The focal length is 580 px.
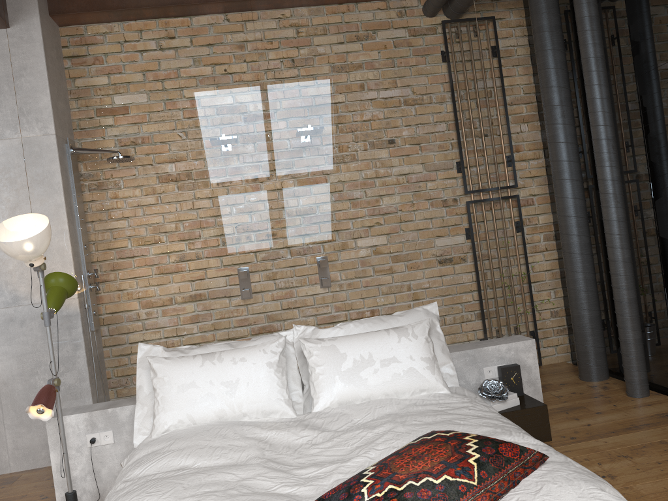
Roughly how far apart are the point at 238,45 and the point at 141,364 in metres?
1.94

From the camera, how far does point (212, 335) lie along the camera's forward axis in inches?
136

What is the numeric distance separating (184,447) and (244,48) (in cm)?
230

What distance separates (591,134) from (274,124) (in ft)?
6.69

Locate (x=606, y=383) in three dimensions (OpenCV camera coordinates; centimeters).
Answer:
(192, 94, 408)

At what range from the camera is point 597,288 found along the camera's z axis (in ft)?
13.7

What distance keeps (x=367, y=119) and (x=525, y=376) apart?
6.02 feet

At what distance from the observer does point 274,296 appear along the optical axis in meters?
3.50

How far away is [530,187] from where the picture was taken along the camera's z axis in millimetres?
4838

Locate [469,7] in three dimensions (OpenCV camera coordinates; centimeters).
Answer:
(86, -155, 368)

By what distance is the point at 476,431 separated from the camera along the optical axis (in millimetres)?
2281

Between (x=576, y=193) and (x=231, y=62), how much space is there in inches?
100

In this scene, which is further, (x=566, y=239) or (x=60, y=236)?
(x=566, y=239)

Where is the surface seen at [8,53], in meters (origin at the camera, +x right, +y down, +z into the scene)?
(-2.21, -1.33, 3.92)

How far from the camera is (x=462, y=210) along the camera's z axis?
3655 millimetres

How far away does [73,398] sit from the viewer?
3342 millimetres

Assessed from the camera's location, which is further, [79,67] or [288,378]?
[79,67]

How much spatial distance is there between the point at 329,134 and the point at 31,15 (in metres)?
1.85

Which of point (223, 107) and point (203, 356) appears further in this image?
point (223, 107)

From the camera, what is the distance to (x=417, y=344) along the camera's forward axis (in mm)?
3034

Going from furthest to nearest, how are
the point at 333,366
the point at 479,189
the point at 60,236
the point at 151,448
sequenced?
the point at 479,189 → the point at 60,236 → the point at 333,366 → the point at 151,448

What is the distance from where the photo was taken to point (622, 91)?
376 centimetres

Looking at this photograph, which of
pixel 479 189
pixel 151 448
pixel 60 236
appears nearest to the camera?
pixel 151 448
